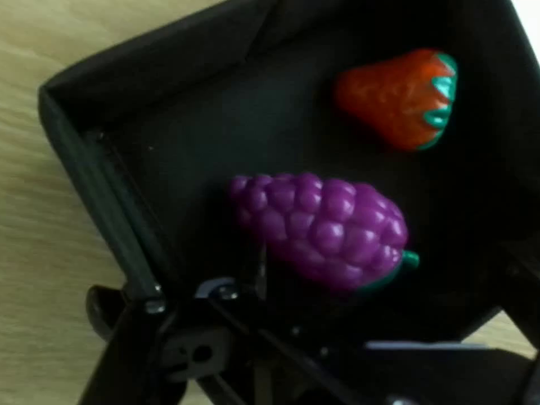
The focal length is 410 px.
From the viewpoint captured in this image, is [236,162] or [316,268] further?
[236,162]

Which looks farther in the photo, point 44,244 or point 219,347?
point 44,244

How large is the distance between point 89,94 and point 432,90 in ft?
0.445

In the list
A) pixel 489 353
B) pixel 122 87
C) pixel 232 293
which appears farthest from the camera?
pixel 122 87

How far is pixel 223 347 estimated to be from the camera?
116 mm

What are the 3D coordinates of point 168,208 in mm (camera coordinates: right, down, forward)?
(-42, 3, 178)

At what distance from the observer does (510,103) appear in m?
0.183

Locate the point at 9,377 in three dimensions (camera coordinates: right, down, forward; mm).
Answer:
(-101, 68, 169)

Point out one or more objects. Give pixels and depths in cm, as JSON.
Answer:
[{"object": "grapes", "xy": [325, 230], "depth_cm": 15.6}, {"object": "strawberry", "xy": [393, 101], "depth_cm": 18.2}]

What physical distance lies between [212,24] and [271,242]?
79mm

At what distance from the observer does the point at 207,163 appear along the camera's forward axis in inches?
7.16

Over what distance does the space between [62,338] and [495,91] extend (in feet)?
0.713

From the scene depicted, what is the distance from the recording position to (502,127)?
0.627 ft

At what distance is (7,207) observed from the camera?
0.169 m

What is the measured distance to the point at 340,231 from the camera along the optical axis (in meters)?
0.156

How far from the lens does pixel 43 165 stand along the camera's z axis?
17.2cm

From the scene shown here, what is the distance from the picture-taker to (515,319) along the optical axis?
0.441 feet

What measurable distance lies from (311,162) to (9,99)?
0.410 ft
